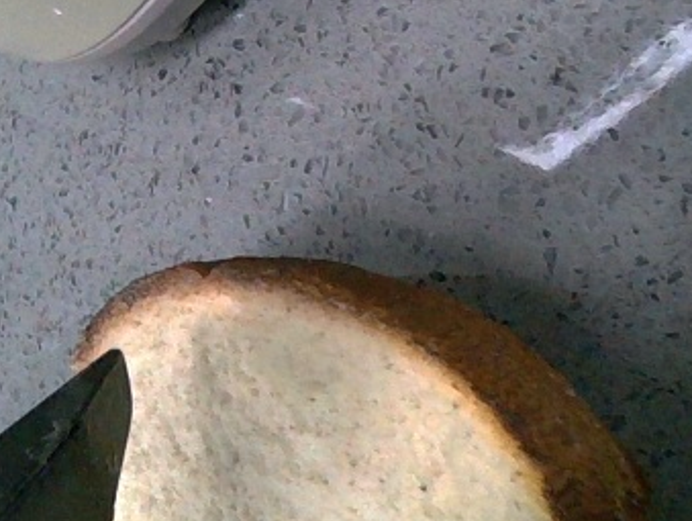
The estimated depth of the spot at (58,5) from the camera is 0.143m.
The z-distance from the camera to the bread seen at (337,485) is 0.103m.
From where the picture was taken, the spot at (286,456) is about 0.108m away.
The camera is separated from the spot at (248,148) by 0.165m.
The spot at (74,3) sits 0.144m from the camera.
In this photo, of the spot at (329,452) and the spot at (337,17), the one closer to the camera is the spot at (329,452).
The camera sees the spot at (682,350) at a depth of 0.112m.
